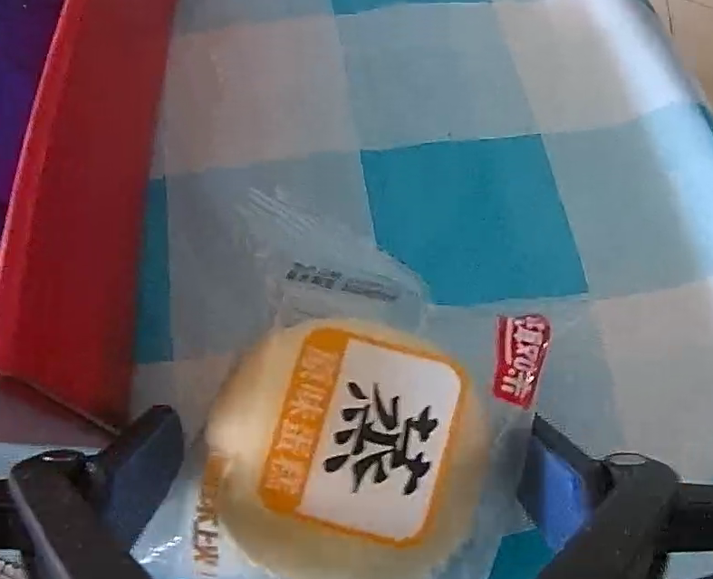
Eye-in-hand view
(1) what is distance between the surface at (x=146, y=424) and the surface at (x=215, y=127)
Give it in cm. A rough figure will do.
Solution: About 10 cm
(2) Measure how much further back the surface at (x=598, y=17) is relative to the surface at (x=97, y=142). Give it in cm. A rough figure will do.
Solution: About 7 cm
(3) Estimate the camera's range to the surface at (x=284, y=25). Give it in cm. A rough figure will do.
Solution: About 21 cm
